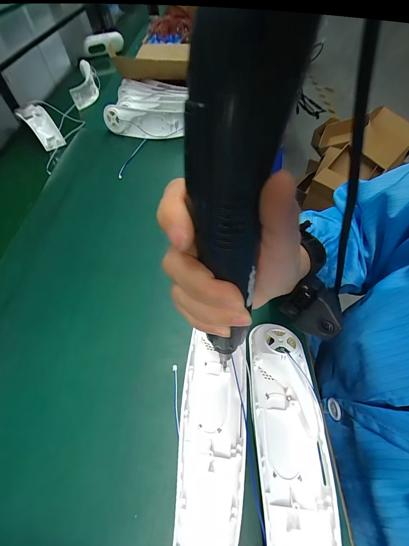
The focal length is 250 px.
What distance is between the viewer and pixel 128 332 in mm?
279

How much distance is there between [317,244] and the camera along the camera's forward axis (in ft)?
0.74

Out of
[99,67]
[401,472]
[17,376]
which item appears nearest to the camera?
[401,472]

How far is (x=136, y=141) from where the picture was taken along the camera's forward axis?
1.618 feet

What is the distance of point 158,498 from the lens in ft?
0.66

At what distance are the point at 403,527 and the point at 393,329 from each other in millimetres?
129

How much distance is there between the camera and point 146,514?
7.71 inches

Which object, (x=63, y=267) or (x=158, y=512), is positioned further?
(x=63, y=267)

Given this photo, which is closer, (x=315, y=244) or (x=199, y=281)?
(x=199, y=281)

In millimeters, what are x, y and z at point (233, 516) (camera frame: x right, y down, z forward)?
(19, 161, 167)

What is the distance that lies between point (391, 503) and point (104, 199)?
465 mm

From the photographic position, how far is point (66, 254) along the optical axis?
0.34 meters

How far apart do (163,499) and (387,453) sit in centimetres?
17.1

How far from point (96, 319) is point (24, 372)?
0.08 m

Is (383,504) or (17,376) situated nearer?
(383,504)

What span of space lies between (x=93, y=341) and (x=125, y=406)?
0.251 feet

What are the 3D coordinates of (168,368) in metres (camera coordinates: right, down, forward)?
(-0.037, 0.097, 0.256)

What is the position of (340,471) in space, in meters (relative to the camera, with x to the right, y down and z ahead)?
(0.125, 0.182, 0.232)

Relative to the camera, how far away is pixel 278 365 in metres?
0.23

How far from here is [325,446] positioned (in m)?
0.18

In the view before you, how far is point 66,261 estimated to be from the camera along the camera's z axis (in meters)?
0.34

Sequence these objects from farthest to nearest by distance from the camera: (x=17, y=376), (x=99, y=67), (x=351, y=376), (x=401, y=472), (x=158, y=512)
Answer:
(x=99, y=67)
(x=17, y=376)
(x=351, y=376)
(x=158, y=512)
(x=401, y=472)

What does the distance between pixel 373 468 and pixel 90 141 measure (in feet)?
1.92
